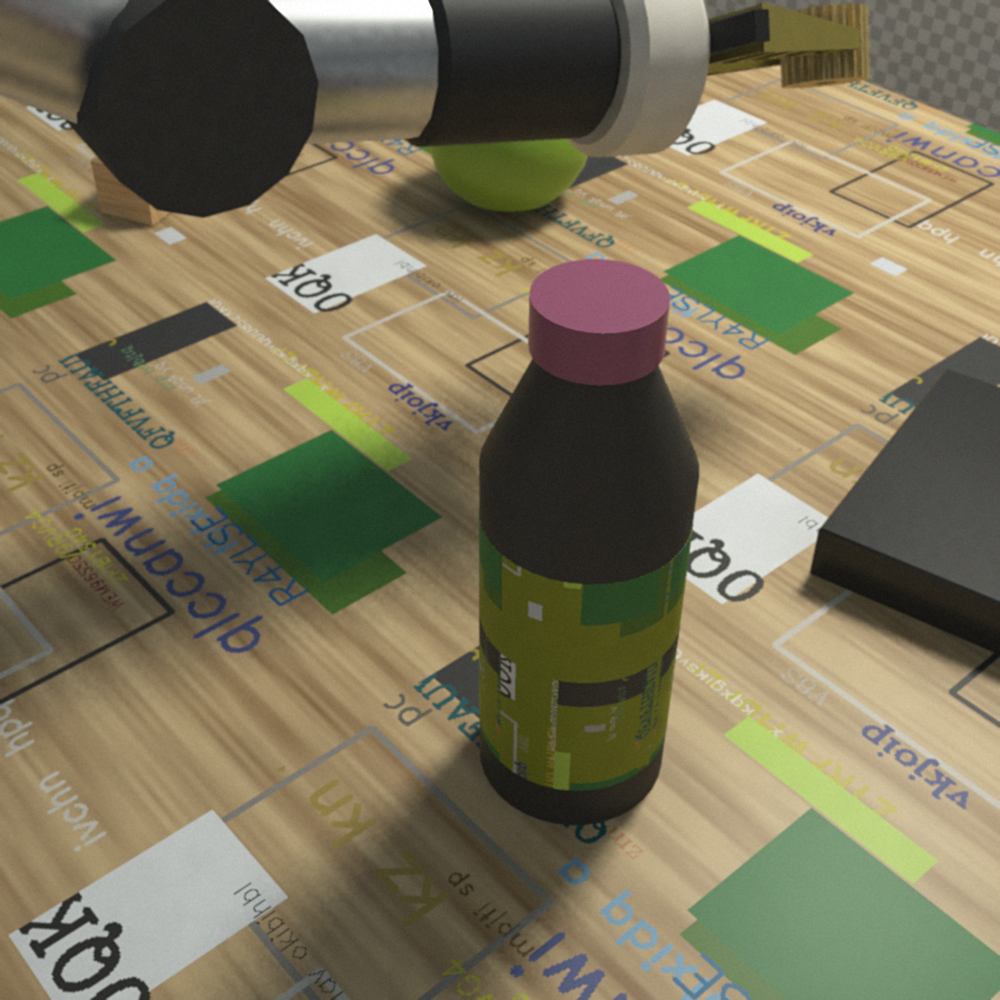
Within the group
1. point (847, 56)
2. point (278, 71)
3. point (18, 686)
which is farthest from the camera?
point (847, 56)

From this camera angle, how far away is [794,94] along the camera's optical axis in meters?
0.73

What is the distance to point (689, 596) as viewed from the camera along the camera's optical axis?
43.7cm

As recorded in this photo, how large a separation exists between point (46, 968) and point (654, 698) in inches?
6.44

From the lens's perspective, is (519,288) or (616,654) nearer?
(616,654)

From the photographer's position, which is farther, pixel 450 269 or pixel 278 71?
pixel 450 269

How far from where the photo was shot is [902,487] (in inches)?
17.63

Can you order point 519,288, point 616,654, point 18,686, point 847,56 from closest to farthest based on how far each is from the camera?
point 616,654
point 18,686
point 847,56
point 519,288

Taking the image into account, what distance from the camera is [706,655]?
1.369 ft

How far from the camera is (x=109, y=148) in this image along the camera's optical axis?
1.105ft

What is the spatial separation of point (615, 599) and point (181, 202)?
0.503ft

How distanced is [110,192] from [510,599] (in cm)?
37.6

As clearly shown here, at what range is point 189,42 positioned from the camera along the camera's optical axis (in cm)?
33.3

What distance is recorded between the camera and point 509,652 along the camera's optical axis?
0.34m

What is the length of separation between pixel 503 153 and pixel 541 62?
19.8cm

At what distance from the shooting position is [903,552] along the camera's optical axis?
42.3cm

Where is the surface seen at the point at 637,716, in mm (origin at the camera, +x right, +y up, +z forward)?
(35, -55, 347)

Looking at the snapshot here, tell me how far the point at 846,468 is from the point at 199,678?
0.774 ft

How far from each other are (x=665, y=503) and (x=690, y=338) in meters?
0.26

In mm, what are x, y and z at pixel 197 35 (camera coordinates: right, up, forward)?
(-73, 113, 333)

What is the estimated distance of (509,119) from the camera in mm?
397

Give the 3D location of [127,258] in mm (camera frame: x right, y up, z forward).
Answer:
(-162, 105, 596)

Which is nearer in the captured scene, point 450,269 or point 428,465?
point 428,465
